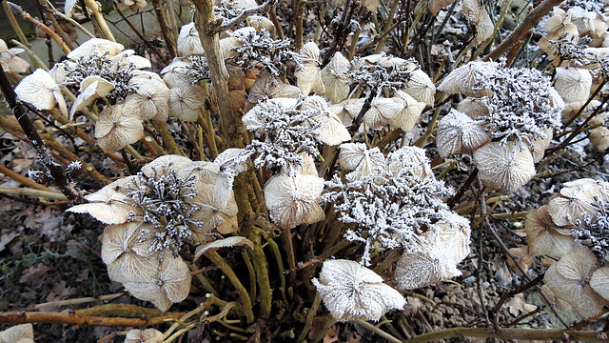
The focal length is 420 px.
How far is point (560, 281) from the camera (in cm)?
22.6
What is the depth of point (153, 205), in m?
0.217
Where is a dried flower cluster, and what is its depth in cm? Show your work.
Pixel: (163, 224)
Edges: (113, 279), (222, 157)
Apparent size = sqrt((222 - 113)**2 + (279 - 157)**2) = 164 px
Actual size ~ 8.5 cm
Distance = focal length * actual size / apparent size = 420 * 8.5 / 164 = 21.8 cm
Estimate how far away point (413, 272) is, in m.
0.209
